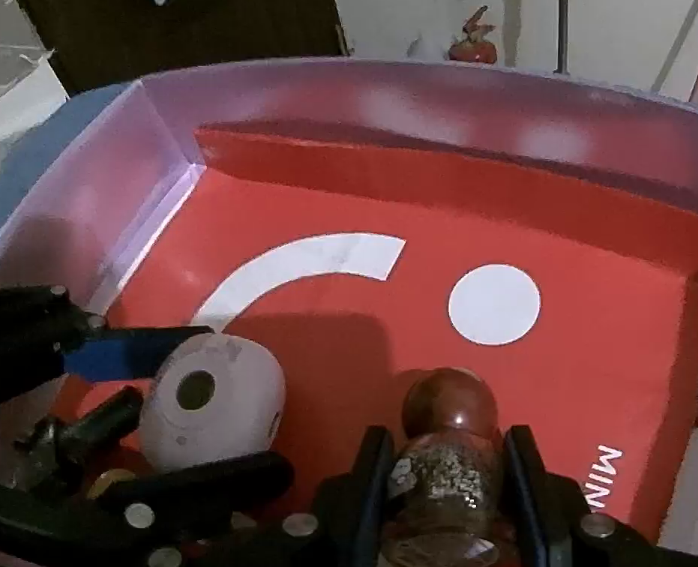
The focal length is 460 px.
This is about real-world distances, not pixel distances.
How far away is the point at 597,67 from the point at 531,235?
111.7 cm

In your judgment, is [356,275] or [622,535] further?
[356,275]

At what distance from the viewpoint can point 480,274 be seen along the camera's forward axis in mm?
161

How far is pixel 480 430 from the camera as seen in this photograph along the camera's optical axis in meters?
0.106

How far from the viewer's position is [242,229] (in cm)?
21.6

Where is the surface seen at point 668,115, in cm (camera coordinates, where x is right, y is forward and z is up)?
(8.8, 10.3, 5.2)

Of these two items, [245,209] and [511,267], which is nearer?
[511,267]

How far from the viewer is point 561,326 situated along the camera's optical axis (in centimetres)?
13.9

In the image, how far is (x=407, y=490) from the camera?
9.3cm

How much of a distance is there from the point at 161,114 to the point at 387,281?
0.553 feet

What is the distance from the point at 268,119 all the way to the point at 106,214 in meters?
0.108

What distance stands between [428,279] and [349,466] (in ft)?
0.239

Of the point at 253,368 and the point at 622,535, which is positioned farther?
the point at 253,368

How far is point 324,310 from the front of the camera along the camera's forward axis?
0.577ft

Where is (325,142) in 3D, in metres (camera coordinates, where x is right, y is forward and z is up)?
(-0.011, 0.190, 0.059)

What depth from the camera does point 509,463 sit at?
0.096 meters

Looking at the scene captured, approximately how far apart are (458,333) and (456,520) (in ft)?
0.255

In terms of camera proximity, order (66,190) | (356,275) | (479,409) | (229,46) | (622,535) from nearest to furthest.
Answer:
(622,535), (479,409), (356,275), (66,190), (229,46)

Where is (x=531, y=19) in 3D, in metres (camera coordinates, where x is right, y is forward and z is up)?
(0.423, 0.965, 0.688)

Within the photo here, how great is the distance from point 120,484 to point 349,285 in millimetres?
112

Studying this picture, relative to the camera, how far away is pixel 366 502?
0.085 m

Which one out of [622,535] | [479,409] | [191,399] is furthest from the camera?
[191,399]

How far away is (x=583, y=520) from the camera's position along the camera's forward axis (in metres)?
0.069
